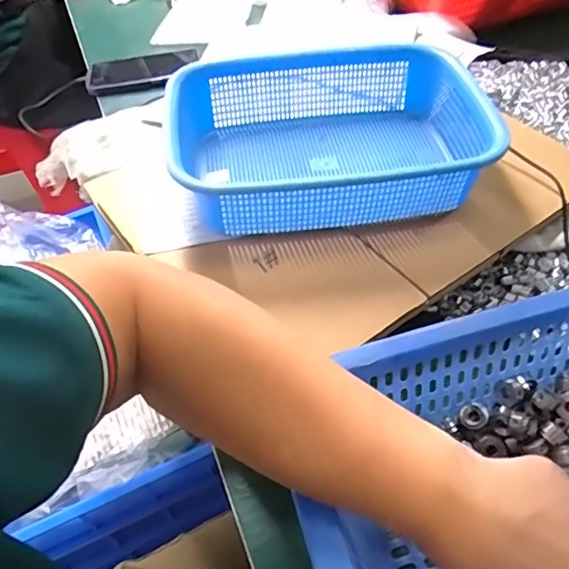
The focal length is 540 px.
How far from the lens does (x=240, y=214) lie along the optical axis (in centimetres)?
45.2

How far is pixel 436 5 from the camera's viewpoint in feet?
2.46

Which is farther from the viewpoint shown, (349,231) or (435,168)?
(349,231)

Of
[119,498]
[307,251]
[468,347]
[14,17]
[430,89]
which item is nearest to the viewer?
[468,347]

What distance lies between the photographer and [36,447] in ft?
0.76

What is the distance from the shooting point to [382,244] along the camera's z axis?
47.5cm

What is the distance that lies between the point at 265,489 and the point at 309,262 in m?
0.19

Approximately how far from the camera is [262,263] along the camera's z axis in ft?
1.52

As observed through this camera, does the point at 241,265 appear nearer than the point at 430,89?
Yes

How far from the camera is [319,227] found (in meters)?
0.48

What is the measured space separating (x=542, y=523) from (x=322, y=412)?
12.2 cm

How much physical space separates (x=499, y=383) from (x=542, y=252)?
16.6cm

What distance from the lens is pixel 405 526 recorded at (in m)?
0.27

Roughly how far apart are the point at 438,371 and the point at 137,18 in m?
0.87

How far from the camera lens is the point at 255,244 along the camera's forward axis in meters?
0.48

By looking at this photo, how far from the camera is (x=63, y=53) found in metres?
1.26

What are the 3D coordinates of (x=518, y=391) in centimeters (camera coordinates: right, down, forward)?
(16.8, 7.7, 38.9)

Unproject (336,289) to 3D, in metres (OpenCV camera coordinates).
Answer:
(0.043, 0.004, 0.442)

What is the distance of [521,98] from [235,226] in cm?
41.3

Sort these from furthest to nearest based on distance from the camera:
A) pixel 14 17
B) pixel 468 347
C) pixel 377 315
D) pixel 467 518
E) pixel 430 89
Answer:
pixel 14 17, pixel 430 89, pixel 377 315, pixel 468 347, pixel 467 518

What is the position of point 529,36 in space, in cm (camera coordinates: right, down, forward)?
(38.4, -38.8, 84.8)

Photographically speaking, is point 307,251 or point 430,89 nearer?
point 307,251

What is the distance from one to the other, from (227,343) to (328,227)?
0.736ft
